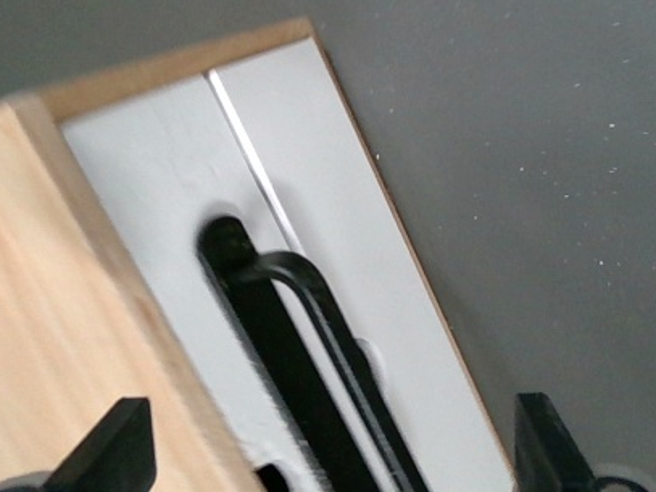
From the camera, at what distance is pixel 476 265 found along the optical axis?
383mm

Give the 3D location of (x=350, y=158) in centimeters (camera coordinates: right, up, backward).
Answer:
(1.3, 4.9, -34.5)

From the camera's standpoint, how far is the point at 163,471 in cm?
23.6

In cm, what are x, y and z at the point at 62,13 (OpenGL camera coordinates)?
(-18.0, 15.8, -42.6)

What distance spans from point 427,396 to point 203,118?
0.196 m

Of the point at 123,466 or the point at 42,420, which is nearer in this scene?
the point at 123,466

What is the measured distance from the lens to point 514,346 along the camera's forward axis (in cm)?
39.7

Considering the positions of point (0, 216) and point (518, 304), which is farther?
point (518, 304)

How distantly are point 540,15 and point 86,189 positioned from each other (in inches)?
9.31

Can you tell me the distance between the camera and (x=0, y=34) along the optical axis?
45.6 cm

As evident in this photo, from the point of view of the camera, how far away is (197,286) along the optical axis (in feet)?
0.757

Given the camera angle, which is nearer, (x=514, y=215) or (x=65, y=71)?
(x=514, y=215)

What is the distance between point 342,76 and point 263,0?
0.213 ft

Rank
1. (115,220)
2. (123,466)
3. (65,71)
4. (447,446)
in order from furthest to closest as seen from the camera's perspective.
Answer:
(65,71) > (447,446) > (115,220) > (123,466)

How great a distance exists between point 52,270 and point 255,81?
0.125m

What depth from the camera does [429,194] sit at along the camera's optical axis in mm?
375

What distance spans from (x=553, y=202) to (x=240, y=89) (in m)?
0.187

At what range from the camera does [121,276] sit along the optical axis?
0.204 meters

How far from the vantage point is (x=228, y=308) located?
0.240 metres

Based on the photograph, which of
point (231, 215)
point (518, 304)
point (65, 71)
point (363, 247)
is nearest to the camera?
point (231, 215)

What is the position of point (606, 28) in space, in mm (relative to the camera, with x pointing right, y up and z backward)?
(141, 110, -298)

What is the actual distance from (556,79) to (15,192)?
258 millimetres

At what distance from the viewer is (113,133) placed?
21.5 centimetres
